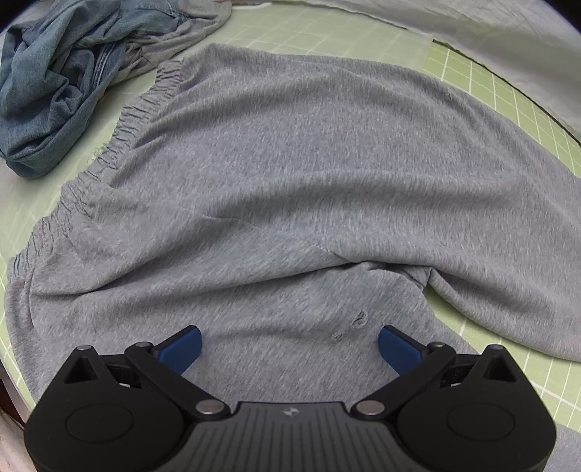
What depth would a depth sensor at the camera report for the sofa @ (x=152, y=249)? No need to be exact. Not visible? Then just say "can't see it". can't see it
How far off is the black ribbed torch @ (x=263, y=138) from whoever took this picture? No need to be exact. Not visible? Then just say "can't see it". can't see it
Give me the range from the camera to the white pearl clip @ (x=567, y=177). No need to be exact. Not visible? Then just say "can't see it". can't see it
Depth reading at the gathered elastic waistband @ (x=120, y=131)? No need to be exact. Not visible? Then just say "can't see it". 196 mm
